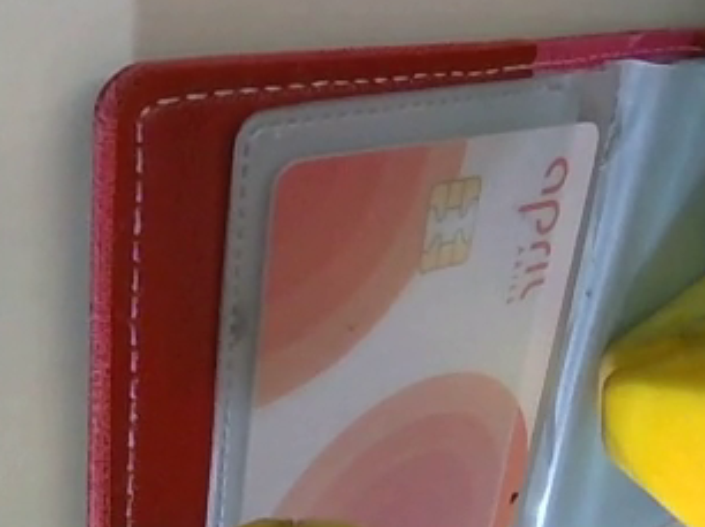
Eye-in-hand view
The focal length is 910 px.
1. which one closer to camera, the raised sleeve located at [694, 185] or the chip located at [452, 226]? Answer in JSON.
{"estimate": "chip"}
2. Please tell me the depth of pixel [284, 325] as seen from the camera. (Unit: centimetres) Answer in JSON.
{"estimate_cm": 9.7}
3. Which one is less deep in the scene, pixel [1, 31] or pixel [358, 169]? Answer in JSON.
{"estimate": "pixel [1, 31]"}
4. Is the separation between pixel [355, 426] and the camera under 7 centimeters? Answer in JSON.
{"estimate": false}
